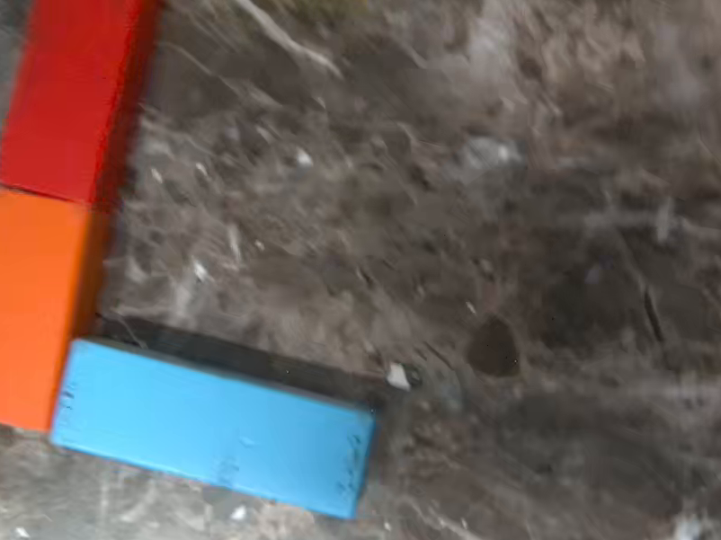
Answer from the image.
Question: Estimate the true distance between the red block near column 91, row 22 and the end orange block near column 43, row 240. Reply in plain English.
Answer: As the crow flies, the red block near column 91, row 22 to the end orange block near column 43, row 240 is 5.9cm.

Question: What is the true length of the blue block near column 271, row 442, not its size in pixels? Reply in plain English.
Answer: The real-world length of the blue block near column 271, row 442 comes to approximately 8.8cm.

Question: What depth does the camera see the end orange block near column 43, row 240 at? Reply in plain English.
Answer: Looking through the camera, the end orange block near column 43, row 240 is about 17.0cm away.

